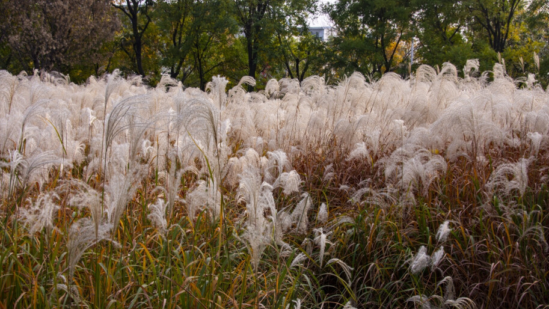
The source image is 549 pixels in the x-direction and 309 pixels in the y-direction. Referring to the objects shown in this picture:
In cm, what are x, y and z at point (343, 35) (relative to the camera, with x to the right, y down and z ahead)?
(499, -858, 2562)

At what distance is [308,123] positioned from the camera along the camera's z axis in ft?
15.4

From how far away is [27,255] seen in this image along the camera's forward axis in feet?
6.82

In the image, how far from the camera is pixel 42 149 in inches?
123

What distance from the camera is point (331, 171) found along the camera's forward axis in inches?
153

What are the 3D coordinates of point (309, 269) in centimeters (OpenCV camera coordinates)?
(29, 94, 289)

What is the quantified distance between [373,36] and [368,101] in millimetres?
20372

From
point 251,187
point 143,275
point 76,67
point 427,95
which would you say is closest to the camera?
point 251,187

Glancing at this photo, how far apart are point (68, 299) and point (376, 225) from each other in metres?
2.20

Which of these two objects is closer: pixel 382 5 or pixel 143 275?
pixel 143 275

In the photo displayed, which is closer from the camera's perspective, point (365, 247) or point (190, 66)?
point (365, 247)

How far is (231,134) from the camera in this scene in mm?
5521

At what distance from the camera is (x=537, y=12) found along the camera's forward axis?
949 inches

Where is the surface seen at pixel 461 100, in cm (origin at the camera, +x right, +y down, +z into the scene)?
(202, -58, 386)

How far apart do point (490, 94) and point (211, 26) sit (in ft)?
67.8

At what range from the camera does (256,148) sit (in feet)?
14.7

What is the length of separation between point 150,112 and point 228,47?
79.0 feet

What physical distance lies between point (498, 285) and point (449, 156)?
1418 millimetres

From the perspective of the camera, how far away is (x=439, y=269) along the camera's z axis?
2.53 m

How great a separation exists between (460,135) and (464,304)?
183 centimetres

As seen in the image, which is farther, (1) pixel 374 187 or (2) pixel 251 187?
(1) pixel 374 187

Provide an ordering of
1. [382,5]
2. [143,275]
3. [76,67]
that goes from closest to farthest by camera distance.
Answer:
[143,275] < [382,5] < [76,67]

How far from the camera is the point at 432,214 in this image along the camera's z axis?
304cm
